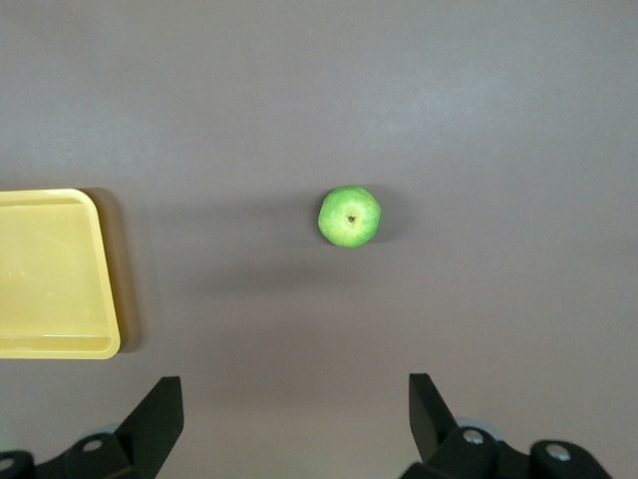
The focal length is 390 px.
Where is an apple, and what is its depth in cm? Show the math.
Pixel: (351, 212)
Edge pixels: (340, 245), (359, 186)
Span in the image = √((359 - 340)² + (245 - 186)²) = 62 px
Physical span ≈ 7.4 cm
Distance from the camera = focal length × physical span / span in the image = 390 × 7.4 / 62 = 46.5 cm
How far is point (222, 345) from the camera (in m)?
0.595
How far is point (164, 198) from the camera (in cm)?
55.2
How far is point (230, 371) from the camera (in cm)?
60.4
